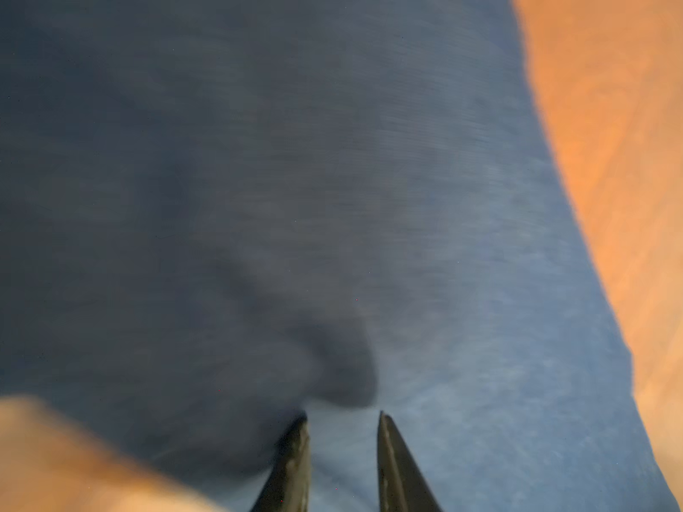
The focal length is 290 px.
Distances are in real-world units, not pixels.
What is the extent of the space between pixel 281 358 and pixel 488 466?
5.28 inches

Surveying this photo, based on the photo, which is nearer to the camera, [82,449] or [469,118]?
[82,449]

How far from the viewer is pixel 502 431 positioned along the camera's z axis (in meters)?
0.145

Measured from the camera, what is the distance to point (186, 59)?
65mm

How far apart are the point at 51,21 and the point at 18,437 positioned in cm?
8.1

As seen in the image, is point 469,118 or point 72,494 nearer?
point 72,494

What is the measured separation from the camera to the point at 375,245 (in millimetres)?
95

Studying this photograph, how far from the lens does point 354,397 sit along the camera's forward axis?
0.104m

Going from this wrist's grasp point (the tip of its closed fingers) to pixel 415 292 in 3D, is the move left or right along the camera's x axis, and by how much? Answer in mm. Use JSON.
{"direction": "right", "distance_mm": 27}

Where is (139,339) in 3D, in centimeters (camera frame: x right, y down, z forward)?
(-5.0, 1.9, 7.1)

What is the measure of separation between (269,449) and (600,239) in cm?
19.6

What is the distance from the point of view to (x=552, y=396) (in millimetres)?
162

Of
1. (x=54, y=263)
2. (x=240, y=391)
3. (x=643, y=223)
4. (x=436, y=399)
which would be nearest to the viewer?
(x=54, y=263)

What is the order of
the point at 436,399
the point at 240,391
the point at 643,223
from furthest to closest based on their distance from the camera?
1. the point at 643,223
2. the point at 436,399
3. the point at 240,391

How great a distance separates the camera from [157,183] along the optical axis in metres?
0.067

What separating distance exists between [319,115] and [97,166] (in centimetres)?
5.2

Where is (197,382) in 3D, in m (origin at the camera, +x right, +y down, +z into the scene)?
(-0.040, 0.033, 0.079)

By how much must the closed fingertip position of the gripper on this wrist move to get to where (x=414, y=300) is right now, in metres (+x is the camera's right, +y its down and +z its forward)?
(0.027, -0.038, 0.014)

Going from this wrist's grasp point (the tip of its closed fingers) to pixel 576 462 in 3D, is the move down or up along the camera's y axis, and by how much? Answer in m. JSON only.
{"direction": "down", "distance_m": 0.084}

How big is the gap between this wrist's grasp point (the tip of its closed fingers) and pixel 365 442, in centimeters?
2.5

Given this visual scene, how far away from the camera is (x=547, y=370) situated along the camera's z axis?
0.155m

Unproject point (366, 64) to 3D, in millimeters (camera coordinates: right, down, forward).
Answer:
(7, -51, 82)

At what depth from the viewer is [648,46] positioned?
145mm

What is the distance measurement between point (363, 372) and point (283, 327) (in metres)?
0.036

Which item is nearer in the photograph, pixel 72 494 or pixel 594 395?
pixel 72 494

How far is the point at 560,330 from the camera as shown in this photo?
0.154 meters

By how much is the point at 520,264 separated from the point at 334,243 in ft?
0.306
